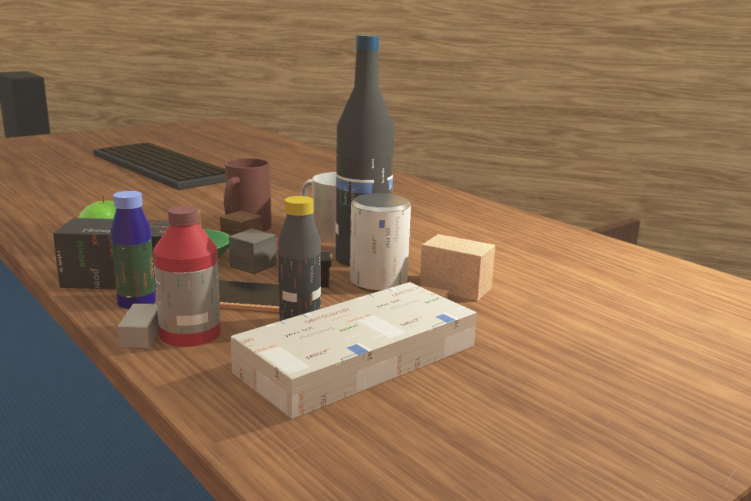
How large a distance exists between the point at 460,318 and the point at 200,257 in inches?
10.71

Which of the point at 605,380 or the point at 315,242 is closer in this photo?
the point at 605,380

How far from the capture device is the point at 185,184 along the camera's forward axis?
1360 millimetres

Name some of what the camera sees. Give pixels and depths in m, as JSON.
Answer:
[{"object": "bottle", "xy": [132, 251], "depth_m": 0.840}]

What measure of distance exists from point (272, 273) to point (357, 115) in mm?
234

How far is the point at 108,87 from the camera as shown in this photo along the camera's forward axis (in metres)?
3.988

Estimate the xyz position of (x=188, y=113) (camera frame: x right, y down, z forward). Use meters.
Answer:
(-0.975, -0.711, 3.875)

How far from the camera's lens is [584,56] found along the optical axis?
3146 millimetres

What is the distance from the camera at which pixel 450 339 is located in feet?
2.515

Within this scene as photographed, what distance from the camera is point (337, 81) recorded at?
11.635 ft

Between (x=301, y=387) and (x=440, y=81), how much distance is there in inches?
113.99

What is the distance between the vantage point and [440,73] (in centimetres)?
337.1

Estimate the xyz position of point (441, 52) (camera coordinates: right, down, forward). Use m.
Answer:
(0.297, -0.887, 3.341)

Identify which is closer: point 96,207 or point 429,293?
point 429,293

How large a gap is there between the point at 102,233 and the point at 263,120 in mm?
2927

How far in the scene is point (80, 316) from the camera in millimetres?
840

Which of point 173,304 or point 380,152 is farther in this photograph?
point 380,152

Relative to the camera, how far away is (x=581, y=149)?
3.268 meters
